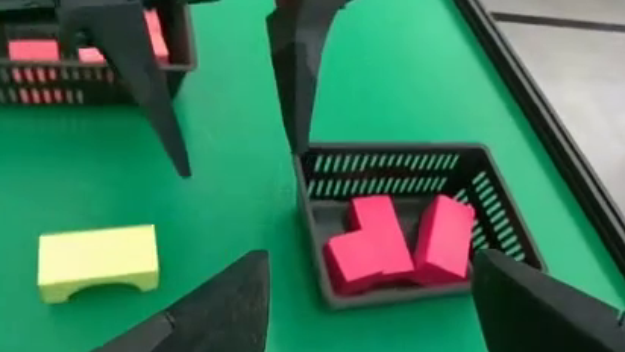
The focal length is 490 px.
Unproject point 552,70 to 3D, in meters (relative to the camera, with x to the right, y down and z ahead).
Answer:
(1.028, -0.450, 2.072)

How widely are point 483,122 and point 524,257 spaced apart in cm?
17.1

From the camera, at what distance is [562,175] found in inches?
17.13

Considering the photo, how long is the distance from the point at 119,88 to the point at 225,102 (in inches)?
3.15

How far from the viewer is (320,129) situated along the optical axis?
394mm

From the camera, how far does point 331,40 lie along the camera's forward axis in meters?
0.47

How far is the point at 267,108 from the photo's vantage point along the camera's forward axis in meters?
0.39

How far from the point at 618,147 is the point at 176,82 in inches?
79.26

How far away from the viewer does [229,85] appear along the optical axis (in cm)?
39.7

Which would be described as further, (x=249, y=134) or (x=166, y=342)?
(x=249, y=134)

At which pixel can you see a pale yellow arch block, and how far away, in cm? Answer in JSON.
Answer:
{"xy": [97, 261], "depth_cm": 25.9}

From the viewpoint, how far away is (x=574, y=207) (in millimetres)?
417

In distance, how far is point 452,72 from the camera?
48.6 cm

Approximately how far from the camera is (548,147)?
1.473ft

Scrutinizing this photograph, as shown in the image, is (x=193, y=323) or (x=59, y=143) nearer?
(x=193, y=323)

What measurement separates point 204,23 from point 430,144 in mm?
228

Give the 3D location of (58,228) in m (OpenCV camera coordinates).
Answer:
(-0.150, 0.031, 0.292)

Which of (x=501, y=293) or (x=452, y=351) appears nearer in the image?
(x=501, y=293)
